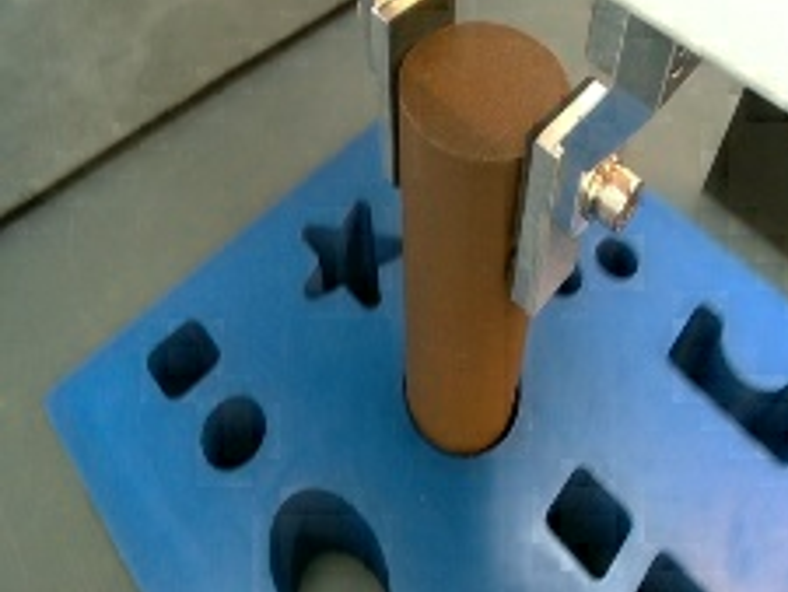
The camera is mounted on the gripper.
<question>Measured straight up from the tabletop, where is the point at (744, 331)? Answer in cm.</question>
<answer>4.9 cm</answer>
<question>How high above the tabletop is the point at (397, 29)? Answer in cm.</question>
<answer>15.0 cm</answer>
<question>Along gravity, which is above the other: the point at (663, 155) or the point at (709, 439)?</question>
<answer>the point at (709, 439)</answer>
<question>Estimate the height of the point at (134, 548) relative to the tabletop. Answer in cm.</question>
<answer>5.0 cm</answer>
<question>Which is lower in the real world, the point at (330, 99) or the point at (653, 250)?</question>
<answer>the point at (330, 99)</answer>
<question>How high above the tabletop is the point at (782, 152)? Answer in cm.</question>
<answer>4.0 cm</answer>
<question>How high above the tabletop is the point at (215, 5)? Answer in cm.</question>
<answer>3.0 cm</answer>
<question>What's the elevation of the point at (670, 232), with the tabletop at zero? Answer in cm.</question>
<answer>5.0 cm</answer>
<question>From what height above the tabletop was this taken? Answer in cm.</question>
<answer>22.4 cm</answer>
